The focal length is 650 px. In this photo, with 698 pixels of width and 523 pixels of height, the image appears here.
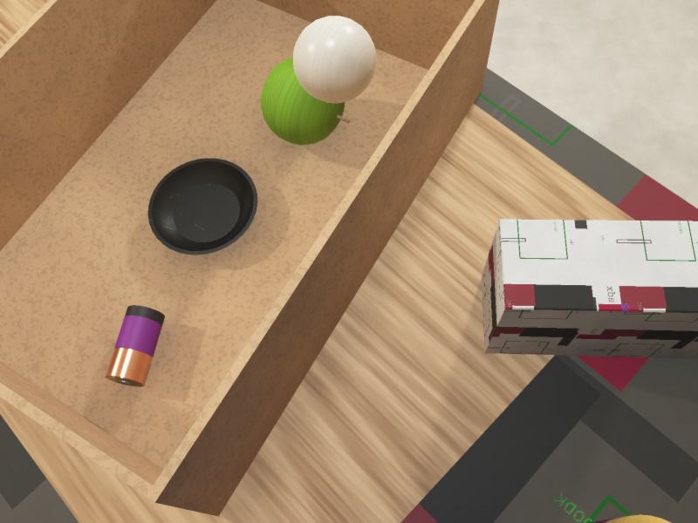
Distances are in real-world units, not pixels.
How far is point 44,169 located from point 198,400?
0.219 m

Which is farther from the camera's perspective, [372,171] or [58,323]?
[58,323]

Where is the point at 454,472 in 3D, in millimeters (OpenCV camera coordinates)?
(67, 134, 410)

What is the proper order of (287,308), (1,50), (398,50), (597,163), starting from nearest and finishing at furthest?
(287,308)
(1,50)
(597,163)
(398,50)

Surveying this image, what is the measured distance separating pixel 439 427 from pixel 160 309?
21.3 cm

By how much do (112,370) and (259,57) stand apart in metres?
0.292

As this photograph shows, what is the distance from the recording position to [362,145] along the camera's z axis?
20.18 inches

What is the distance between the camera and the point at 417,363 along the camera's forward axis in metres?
0.440

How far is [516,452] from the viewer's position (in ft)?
1.353

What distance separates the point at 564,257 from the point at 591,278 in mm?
19

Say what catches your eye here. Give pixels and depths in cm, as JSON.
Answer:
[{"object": "bowl", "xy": [202, 206], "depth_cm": 49.4}, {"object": "ball", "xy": [334, 59], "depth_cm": 41.2}, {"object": "battery", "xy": [135, 346], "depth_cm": 42.8}]

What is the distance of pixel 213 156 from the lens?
0.517m

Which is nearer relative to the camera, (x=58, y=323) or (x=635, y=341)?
(x=635, y=341)

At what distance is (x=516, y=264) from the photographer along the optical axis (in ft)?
1.214

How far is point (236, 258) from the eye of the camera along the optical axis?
1.569 feet

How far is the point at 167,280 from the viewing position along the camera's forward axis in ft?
1.556

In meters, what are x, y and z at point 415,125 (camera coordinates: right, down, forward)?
(0.041, -0.085, 0.401)

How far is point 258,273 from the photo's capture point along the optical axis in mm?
472
